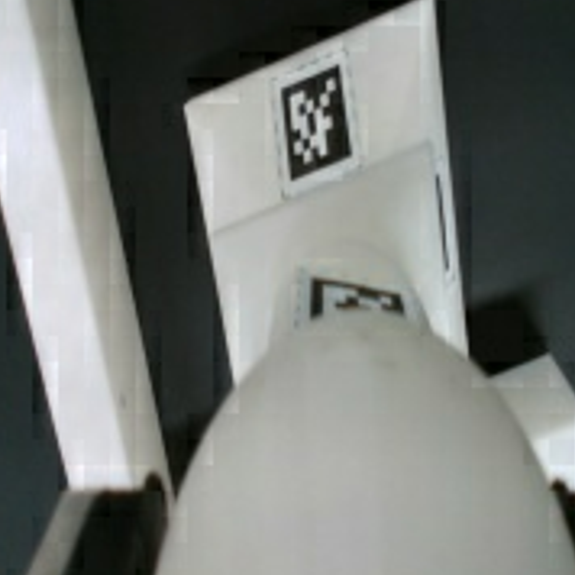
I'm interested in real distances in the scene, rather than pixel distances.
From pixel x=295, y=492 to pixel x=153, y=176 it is 13.2 cm.
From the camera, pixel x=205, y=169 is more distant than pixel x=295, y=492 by 10.3 cm.
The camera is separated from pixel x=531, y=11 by 17.0 cm.
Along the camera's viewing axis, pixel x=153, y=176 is 18.4 cm out.
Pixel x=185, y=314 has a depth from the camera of 19.3 cm.
